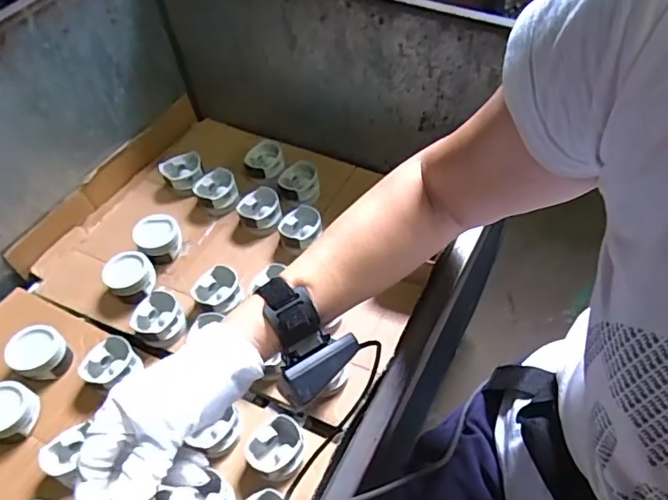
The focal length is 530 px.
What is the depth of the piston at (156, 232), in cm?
93.5
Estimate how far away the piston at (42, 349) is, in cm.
80.6
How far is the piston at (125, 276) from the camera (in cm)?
88.7
